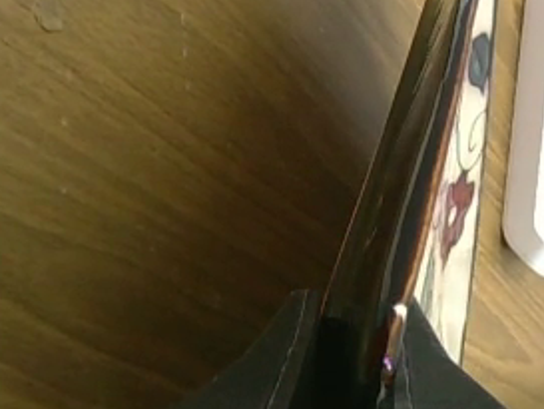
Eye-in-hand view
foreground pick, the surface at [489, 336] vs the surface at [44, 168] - The surface at [44, 168].
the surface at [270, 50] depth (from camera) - 258 mm.
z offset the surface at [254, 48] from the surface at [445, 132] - 117 mm.
